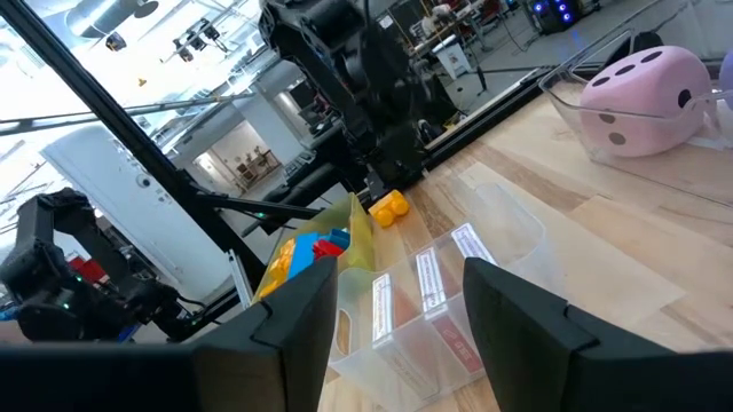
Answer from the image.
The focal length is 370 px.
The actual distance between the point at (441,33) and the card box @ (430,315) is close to 492 centimetres.
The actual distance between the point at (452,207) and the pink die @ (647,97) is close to 27 centimetres.
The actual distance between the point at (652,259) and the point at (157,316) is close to 90 centimetres.
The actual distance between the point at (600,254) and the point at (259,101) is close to 515 centimetres.
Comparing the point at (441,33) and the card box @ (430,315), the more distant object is the point at (441,33).
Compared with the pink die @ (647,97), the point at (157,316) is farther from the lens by 50 centimetres.
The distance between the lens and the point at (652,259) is 28 centimetres.
